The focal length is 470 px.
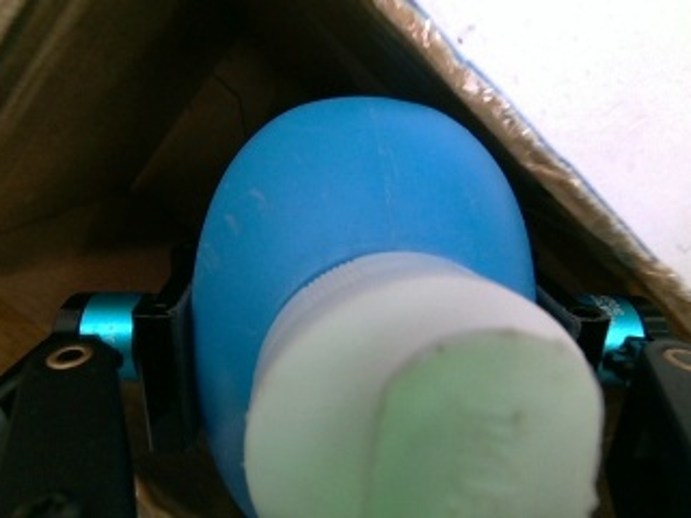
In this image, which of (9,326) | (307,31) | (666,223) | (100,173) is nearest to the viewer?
(9,326)

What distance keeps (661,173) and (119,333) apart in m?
0.266

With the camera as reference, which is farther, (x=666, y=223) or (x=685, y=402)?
(x=666, y=223)

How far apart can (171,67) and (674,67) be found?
0.233 m

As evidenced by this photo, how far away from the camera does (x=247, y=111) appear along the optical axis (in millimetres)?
220

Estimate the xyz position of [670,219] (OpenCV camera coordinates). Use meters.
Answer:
(0.166, -0.021, 0.254)

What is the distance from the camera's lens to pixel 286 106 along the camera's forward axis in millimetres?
220

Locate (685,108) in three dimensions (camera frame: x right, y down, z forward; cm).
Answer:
(16.5, -7.3, 24.2)

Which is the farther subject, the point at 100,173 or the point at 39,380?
the point at 100,173

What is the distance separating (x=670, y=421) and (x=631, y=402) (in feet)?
0.036

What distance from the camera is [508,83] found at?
9.10 inches

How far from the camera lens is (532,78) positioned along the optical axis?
0.232 meters

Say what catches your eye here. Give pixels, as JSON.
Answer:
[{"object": "blue bottle", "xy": [357, 268]}]

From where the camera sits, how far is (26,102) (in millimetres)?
86

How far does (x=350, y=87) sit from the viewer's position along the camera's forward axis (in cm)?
21.9

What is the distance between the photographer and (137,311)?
8.2 centimetres

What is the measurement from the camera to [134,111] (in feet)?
0.498

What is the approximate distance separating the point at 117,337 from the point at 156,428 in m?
0.019
